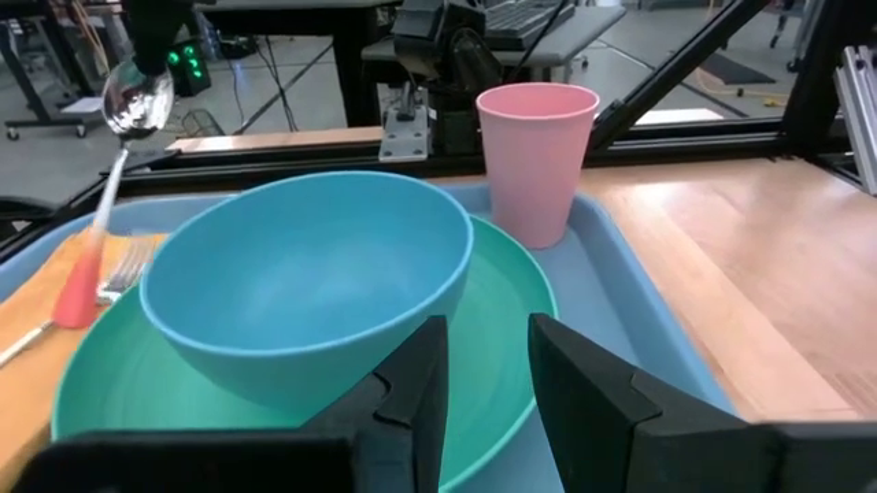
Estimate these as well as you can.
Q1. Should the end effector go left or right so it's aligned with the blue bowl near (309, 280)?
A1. left

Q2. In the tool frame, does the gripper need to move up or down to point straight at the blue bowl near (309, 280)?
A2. down

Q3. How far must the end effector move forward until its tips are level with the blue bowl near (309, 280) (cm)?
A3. 15.2

